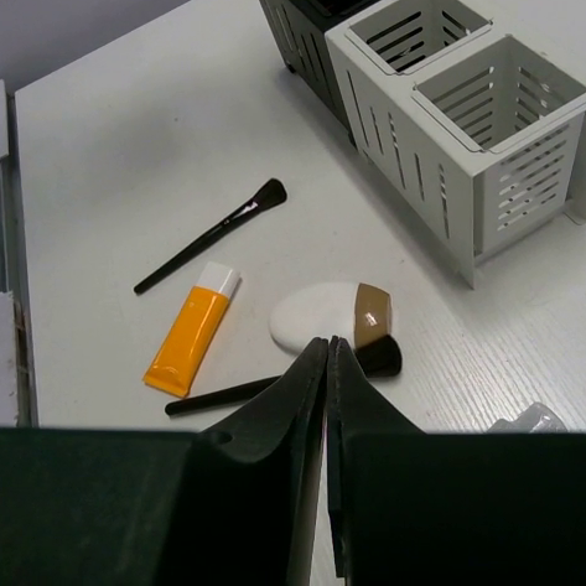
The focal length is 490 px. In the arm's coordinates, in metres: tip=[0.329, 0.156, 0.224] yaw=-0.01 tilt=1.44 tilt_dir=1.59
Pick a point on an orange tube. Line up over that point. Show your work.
Orange tube: at (171, 372)
Where the gripper would land: (406, 479)
Gap right in the picture ≈ -0.187 m
Gap up in the picture ≈ 0.087 m
Picture right, in the arm's axes = (cos(yaw), sin(yaw)) = (cos(-0.01), sin(-0.01)) = (1.000, -0.010)
Picture up, in the arm's axes = (-sin(yaw), cos(yaw)) = (0.010, 1.000)
Move = gap right × picture right + gap up × picture up = -0.187 × (1.000, -0.010) + 0.087 × (0.010, 1.000) = (-0.186, 0.089) m
Target = tip + move = (0.329, 0.156) + (-0.186, 0.089) = (0.143, 0.245) m
Length of the move = √((-0.186)² + 0.089²) = 0.206 m
Lined up before moving (within 0.02 m)? 0.206 ≥ 0.02, so no
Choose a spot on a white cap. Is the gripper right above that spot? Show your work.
White cap: at (221, 279)
Where the gripper would land: (406, 479)
Gap right in the picture ≈ -0.151 m
Gap up in the picture ≈ 0.167 m
Picture right, in the arm's axes = (cos(yaw), sin(yaw)) = (cos(-0.01), sin(-0.01)) = (1.000, -0.010)
Picture up, in the arm's axes = (-sin(yaw), cos(yaw)) = (0.010, 1.000)
Move = gap right × picture right + gap up × picture up = -0.151 × (1.000, -0.010) + 0.167 × (0.010, 1.000) = (-0.149, 0.169) m
Target = tip + move = (0.329, 0.156) + (-0.149, 0.169) = (0.180, 0.325) m
Length of the move = √((-0.149)² + 0.169²) = 0.225 m
Lined up (within 0.02 m)? 0.225 ≥ 0.02, so no
